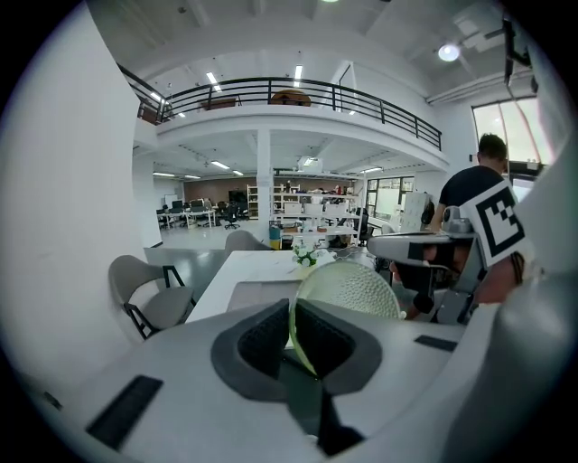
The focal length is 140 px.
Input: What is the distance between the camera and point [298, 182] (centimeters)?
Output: Roughly 559.8 cm
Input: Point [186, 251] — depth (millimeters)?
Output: Roughly 2968 mm
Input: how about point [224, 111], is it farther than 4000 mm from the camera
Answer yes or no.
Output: No
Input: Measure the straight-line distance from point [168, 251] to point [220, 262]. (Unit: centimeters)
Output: Roughly 176.6 cm
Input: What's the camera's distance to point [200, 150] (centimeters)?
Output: Roughly 336.9 cm
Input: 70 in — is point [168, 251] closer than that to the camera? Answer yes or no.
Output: No
